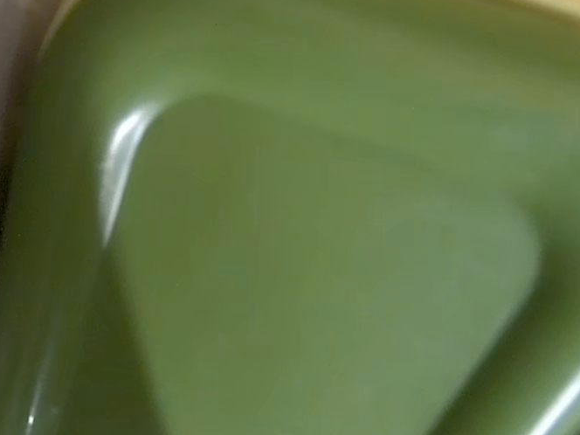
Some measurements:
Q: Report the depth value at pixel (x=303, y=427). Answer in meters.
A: Estimated at 0.075 meters.
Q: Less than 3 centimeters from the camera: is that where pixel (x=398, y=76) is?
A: Nope
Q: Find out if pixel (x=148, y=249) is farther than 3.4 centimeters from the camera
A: Yep
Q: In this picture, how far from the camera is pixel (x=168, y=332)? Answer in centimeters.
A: Around 7.0 centimeters.
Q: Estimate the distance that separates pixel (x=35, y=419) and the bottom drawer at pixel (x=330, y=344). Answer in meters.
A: I'd say 0.041 meters.
